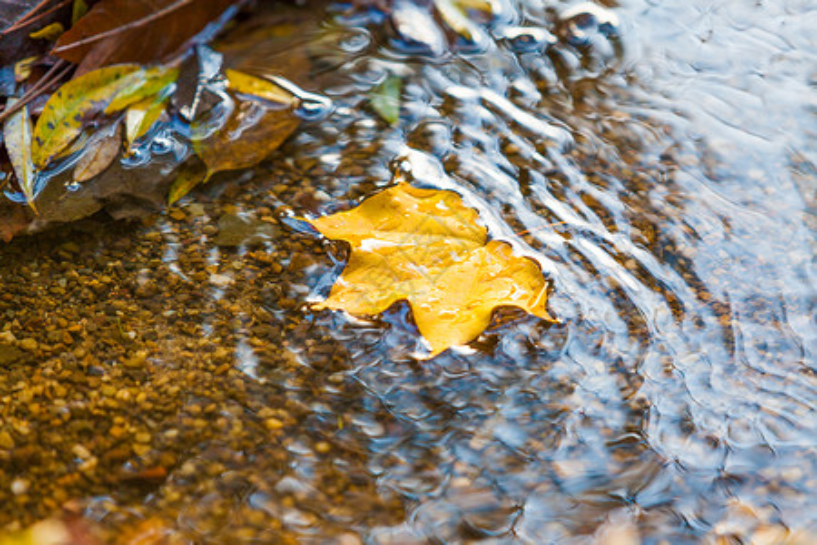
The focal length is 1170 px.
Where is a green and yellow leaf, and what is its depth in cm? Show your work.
Position in the image: (93, 102)
Endpoints: (33, 144), (175, 69)
Size in pixels = sqrt((175 - 33)^2 + (144 - 69)^2) = 161 px
Actual size ≈ 8.0 cm
Distance = focal length * actual size / size in pixels = 1170 * 8.0 / 161 = 58.1 cm
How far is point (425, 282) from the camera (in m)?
0.497
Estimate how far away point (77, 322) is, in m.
0.500
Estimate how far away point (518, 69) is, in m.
0.621
